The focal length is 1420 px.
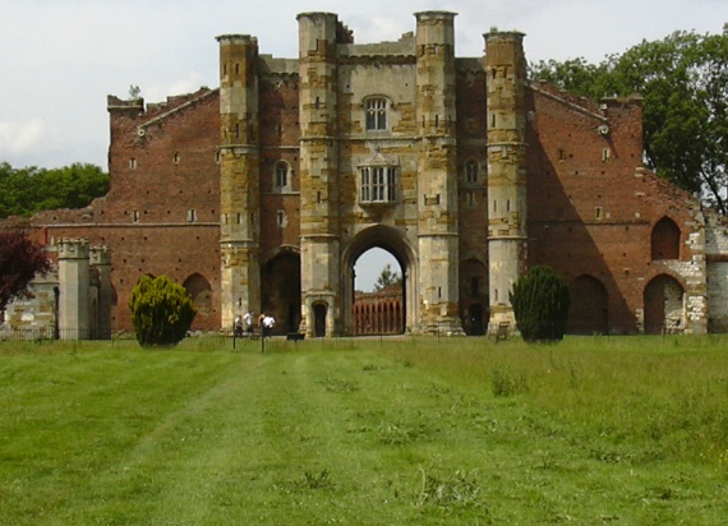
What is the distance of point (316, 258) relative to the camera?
65.7 m

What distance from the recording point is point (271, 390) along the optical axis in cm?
2818

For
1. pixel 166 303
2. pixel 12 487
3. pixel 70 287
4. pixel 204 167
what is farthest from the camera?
pixel 204 167

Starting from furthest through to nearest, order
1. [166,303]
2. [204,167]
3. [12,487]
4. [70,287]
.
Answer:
1. [204,167]
2. [70,287]
3. [166,303]
4. [12,487]

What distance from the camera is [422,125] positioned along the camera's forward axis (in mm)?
66463

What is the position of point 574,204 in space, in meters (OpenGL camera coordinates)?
(10.19, 2.82, -68.28)

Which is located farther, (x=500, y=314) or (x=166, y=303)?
(x=500, y=314)

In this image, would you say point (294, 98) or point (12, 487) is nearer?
point (12, 487)

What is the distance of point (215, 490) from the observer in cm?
1438

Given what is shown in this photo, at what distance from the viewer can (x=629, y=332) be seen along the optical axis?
2629 inches

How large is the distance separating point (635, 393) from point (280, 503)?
31.8 ft

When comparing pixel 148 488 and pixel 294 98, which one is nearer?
pixel 148 488

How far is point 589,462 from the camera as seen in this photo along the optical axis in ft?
52.6

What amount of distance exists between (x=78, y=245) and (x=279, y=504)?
46.4m

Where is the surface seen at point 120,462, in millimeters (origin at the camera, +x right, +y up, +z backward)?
(-2834, -2329, -16696)

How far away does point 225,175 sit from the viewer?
6652 centimetres

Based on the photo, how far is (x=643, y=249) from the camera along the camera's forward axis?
67554 millimetres

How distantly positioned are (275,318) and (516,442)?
165 ft

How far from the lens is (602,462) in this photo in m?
16.0

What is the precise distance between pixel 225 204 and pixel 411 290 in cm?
972

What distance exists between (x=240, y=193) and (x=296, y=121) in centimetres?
461

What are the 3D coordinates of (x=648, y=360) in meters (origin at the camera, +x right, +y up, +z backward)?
(6.42, -2.21, -31.79)

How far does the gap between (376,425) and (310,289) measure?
4526 cm
